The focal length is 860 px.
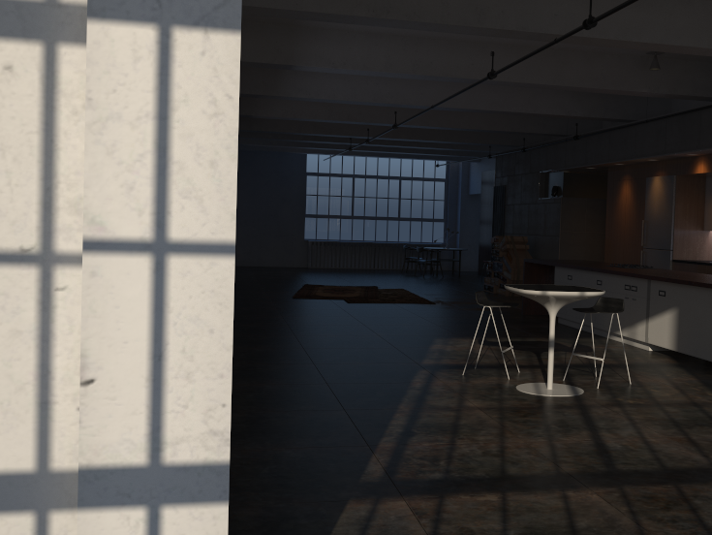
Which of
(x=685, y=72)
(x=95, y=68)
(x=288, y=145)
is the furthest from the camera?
(x=288, y=145)

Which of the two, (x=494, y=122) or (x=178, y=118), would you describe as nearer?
(x=178, y=118)

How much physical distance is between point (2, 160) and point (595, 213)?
16.1m

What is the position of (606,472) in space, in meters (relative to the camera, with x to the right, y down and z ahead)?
(1.55, 1.27, 5.21)

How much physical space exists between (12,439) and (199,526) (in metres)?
0.58

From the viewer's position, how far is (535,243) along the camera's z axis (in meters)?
18.7

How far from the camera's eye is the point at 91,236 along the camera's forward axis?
7.84 feet

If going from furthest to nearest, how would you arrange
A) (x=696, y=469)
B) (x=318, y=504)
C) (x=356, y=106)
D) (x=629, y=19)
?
(x=356, y=106) → (x=629, y=19) → (x=696, y=469) → (x=318, y=504)

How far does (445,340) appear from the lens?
11.0 m

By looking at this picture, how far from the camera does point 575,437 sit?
239 inches

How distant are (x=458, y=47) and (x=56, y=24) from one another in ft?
31.0

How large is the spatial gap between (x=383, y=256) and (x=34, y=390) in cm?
2499

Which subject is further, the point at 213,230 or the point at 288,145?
the point at 288,145

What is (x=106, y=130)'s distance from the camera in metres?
2.38

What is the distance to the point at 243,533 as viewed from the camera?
4144 mm

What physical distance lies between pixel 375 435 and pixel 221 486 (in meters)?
3.65

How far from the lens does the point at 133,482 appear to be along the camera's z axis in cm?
245

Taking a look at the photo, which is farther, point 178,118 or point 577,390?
point 577,390

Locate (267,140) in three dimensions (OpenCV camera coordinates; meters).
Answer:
(-2.20, -3.20, 21.75)

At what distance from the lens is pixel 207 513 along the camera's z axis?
8.14 ft

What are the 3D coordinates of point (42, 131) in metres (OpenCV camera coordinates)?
(-0.88, -0.38, 2.48)

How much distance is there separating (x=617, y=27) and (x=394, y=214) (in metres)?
19.2

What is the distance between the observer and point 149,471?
96.5 inches
